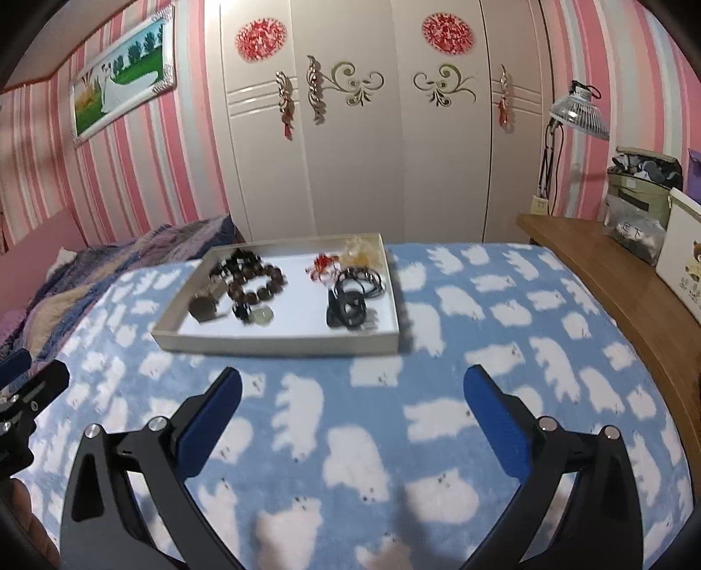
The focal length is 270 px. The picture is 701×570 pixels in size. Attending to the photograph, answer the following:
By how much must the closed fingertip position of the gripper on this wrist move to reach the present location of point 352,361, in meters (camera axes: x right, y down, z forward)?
(0.001, 0.044, 0.162)

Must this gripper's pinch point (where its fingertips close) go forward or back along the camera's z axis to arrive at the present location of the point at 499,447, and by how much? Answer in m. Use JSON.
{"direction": "back", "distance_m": 0.058}

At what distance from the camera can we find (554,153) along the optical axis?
74.3cm

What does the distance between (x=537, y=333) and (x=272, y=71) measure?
1.183 m

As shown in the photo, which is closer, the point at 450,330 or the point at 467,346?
the point at 467,346

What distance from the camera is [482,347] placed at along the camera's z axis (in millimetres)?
285

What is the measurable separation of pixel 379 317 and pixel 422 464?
19.3 centimetres

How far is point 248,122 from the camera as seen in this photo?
905 mm

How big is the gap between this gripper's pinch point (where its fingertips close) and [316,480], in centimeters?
14.0

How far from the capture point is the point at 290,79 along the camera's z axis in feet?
2.640

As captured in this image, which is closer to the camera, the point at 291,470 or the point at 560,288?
the point at 291,470

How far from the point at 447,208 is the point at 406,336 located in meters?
0.984

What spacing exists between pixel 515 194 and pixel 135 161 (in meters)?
2.542

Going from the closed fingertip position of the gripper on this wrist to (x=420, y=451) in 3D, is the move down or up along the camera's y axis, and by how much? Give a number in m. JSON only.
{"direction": "down", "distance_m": 0.107}

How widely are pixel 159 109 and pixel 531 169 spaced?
233.6 cm

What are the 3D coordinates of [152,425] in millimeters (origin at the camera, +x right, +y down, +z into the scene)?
(-63, 43, 59)

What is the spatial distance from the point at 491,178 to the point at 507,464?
4.106 ft

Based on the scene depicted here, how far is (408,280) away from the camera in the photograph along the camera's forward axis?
402mm

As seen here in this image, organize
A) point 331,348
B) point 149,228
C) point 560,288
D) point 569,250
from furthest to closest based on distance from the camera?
1. point 149,228
2. point 569,250
3. point 560,288
4. point 331,348

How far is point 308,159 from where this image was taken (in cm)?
101.2

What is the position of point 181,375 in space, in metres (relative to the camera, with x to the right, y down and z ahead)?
(-0.212, 0.109, 0.276)

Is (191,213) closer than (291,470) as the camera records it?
No

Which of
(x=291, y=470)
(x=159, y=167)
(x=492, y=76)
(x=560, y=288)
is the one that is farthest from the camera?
(x=159, y=167)

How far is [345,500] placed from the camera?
6.62 inches

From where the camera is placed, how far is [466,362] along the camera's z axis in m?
0.272

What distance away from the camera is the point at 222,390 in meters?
0.090

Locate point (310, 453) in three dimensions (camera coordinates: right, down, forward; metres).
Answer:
(-0.036, 0.147, 0.206)
